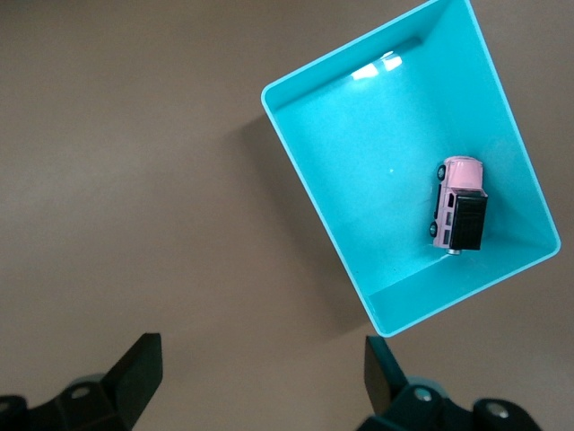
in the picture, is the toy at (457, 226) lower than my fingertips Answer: no
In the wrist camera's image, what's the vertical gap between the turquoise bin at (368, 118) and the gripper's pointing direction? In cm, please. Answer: up 14.9
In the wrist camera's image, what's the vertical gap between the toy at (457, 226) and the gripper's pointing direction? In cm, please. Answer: up 2.0
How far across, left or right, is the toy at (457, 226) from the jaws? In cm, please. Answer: right 21.1
